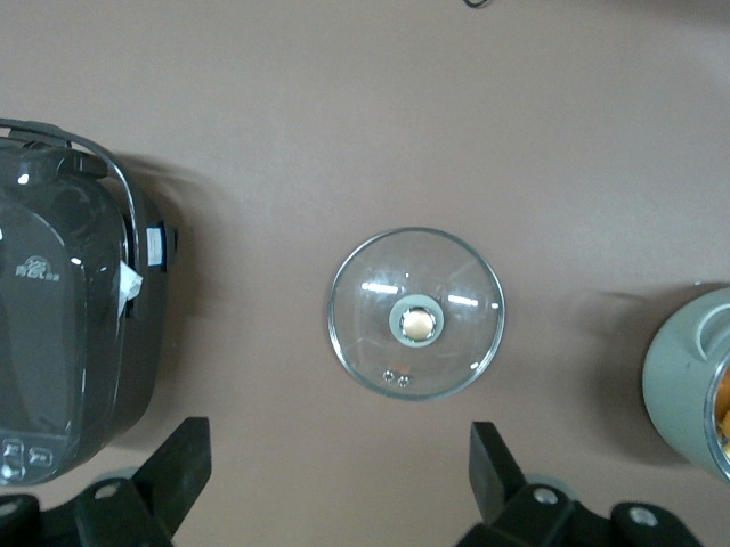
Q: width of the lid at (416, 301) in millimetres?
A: ~239 mm.
